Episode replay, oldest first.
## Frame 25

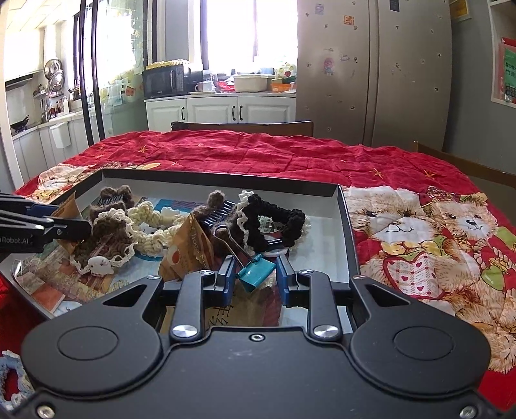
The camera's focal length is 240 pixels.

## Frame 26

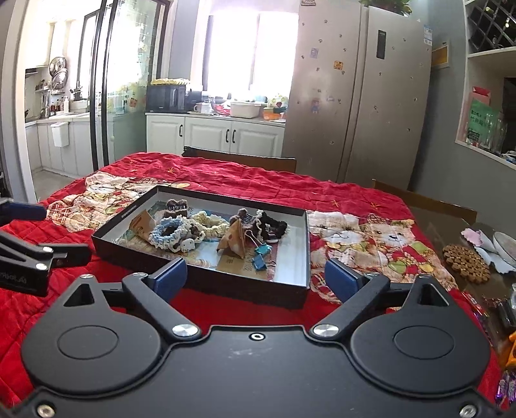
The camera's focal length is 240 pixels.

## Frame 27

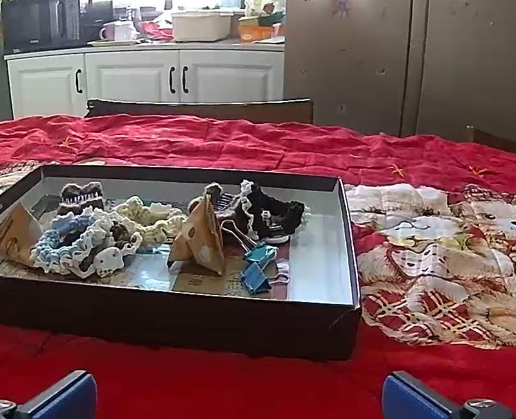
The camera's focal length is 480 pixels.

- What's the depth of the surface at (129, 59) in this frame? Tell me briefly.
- About 1.949 m.
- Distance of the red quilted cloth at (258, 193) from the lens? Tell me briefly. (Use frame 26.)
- 0.599 m.
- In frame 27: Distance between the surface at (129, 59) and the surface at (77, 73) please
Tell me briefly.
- 0.266 m or so.
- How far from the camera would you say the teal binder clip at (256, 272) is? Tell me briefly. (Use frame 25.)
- Close to 0.135 m.
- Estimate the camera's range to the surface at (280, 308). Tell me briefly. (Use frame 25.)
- 0.150 m from the camera.
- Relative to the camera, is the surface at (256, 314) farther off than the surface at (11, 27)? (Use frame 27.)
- No
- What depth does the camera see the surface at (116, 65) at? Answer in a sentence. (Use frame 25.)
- The surface at (116, 65) sits about 1.596 m away.
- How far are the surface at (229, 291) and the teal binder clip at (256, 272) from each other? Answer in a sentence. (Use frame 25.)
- That's roughly 0.043 m.
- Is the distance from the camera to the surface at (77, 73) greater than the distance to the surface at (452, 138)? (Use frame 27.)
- Yes
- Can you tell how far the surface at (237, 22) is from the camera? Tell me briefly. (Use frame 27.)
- Maybe 1.989 m.
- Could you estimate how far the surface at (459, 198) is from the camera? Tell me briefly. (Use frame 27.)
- Somewhere near 0.516 m.
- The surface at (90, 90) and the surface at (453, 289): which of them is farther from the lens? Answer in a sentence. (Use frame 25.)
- The surface at (90, 90) sits farther back.
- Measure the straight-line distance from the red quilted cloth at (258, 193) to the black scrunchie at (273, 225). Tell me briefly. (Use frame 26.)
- 0.192 m
